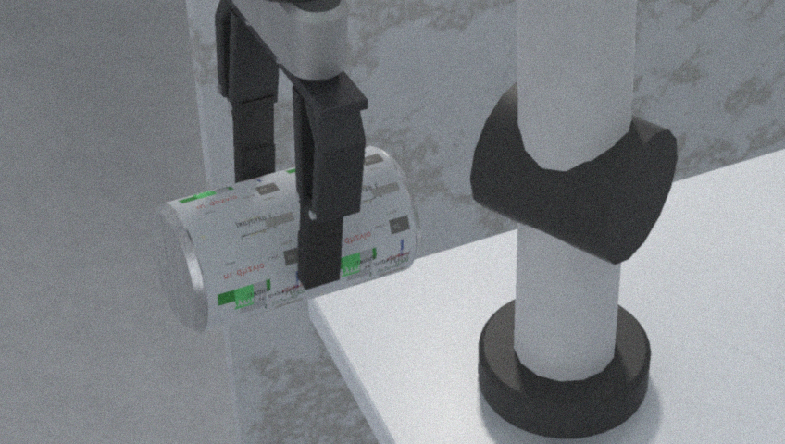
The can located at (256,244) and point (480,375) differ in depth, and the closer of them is the can located at (256,244).
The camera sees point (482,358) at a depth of 133 centimetres.
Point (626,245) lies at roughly 121 centimetres from the camera.
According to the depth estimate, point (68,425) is 249 centimetres from the camera.
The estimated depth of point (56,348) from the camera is 259 centimetres.
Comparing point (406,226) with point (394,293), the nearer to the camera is point (406,226).
